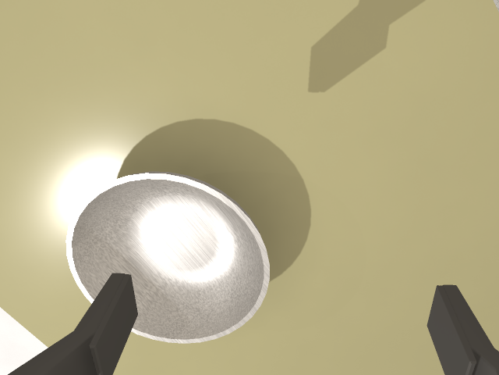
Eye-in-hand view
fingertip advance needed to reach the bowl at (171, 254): 90 millimetres.
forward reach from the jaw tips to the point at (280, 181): 93 millimetres.
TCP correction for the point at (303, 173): 10 millimetres right and 2 millimetres up.
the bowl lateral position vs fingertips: 65 millimetres left.
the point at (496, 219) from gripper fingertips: 145 millimetres.
